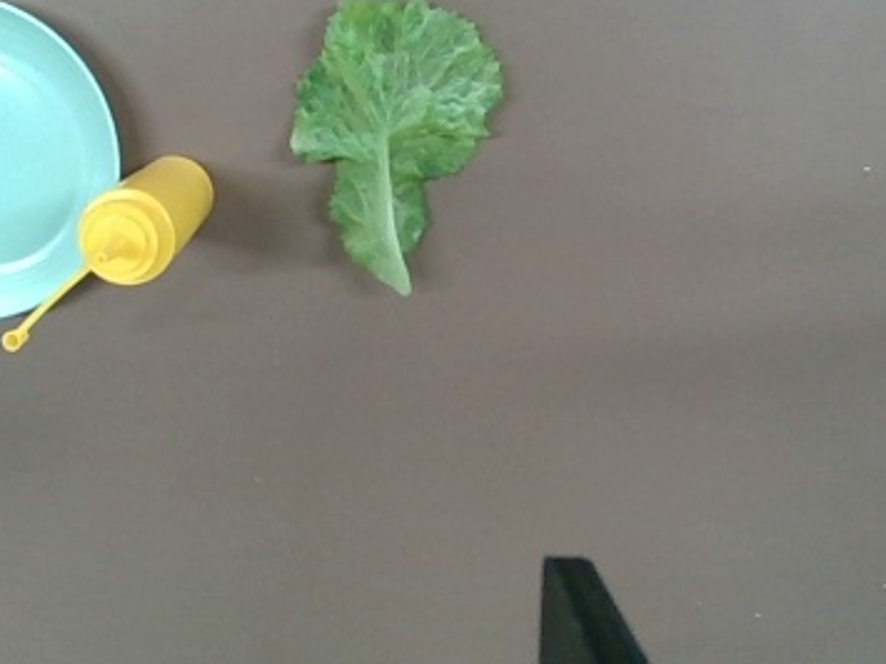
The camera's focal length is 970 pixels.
Q1. The yellow squeeze bottle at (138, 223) is where the lettuce leaf has to end up. Which way does it move, left or right?
a. left b. right
A1. a

Q2. In the image, should the lettuce leaf move up or down to reach the yellow squeeze bottle?
a. up b. down
A2. b

Q3. Is 36 inches forward too far, in the sense that the gripper's fingertips would go past the lettuce leaf?
a. Yes b. No
A3. a

Q4. Would going 5 inches forward take the gripper's fingertips beyond the yellow squeeze bottle?
a. No b. Yes
A4. a

